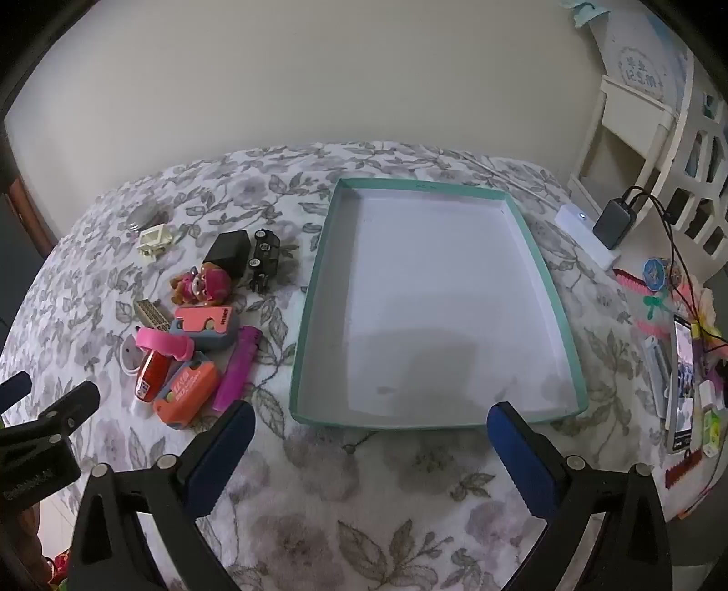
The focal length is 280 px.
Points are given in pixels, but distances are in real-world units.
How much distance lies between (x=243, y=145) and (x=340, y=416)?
58.5cm

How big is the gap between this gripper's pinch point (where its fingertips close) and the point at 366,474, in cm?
8.5

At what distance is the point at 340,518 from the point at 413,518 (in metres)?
0.050

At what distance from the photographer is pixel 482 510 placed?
0.155 meters

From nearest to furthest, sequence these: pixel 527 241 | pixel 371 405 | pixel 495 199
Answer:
pixel 371 405, pixel 527 241, pixel 495 199

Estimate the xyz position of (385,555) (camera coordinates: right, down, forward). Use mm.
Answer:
(11, 160, 141)

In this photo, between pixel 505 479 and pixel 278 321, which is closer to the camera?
pixel 505 479

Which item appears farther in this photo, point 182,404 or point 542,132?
point 542,132

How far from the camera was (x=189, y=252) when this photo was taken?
11.89 inches

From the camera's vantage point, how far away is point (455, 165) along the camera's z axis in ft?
1.355

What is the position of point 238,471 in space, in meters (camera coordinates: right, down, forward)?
(-0.098, 0.114, 0.172)

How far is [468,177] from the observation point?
38.8 cm

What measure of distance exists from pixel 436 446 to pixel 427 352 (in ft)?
0.252

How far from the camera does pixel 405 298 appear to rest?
0.833 ft

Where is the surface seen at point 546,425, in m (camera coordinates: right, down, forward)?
(0.148, 0.087, 0.187)

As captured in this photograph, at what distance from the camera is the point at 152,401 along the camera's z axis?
0.196m

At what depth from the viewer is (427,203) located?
33.7 centimetres

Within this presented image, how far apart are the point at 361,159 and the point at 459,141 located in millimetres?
207

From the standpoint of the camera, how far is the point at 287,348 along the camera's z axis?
23.0 cm

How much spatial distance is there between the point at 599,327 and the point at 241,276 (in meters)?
0.401

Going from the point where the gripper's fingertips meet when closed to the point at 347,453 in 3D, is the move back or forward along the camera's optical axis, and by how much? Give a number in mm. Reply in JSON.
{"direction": "forward", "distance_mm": 54}

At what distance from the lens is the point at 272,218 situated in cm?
32.8

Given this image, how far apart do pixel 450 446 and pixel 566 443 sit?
4.28 inches

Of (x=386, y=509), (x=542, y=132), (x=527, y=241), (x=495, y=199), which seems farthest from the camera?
(x=542, y=132)

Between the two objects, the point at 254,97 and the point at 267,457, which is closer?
the point at 267,457

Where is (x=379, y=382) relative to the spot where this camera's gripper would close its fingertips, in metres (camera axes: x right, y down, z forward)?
(0.007, 0.011, 0.082)

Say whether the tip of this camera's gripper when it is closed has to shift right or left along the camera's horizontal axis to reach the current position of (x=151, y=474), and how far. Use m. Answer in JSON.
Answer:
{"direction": "left", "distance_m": 0.063}
